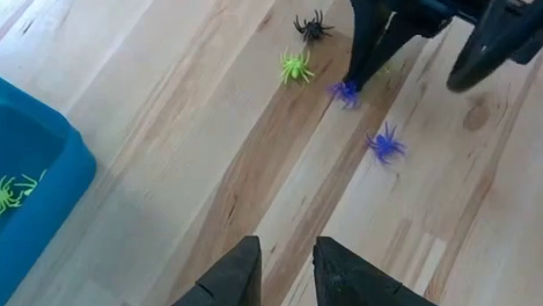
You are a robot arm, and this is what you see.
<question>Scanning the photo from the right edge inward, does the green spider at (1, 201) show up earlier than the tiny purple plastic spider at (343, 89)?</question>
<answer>no</answer>
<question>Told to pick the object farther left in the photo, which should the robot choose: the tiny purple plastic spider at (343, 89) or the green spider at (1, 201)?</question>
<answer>the green spider</answer>
